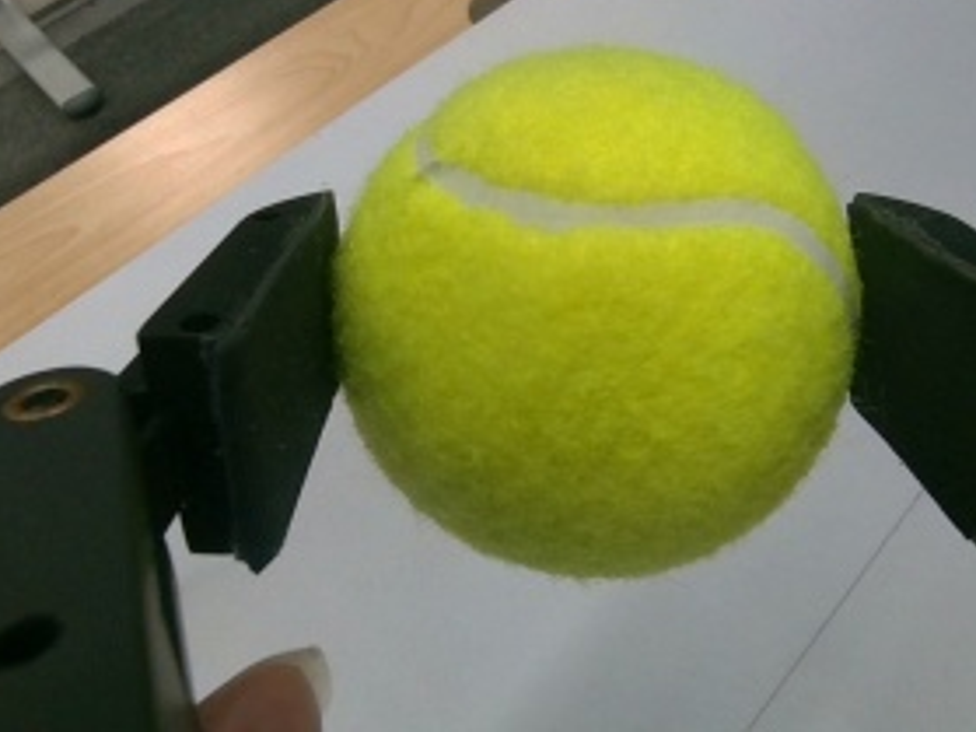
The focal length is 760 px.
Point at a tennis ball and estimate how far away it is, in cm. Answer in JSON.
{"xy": [596, 267], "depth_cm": 6.5}
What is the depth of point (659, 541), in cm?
7.7
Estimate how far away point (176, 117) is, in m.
0.41
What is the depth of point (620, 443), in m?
0.07
